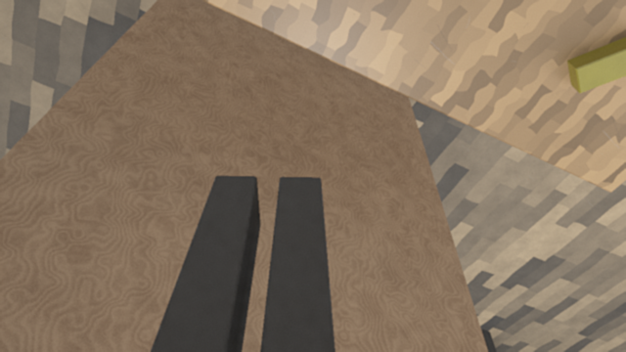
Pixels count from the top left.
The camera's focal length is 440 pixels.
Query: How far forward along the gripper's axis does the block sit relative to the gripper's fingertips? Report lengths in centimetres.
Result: 30.8 centimeters
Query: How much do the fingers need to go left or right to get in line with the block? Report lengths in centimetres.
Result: right: 27.4 centimeters
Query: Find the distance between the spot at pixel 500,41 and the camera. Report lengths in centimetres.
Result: 41.7 centimeters
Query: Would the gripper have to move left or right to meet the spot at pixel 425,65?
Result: right
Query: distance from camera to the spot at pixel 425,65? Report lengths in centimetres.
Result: 43.3 centimeters
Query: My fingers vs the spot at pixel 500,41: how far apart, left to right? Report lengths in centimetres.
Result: right: 18.7 centimeters
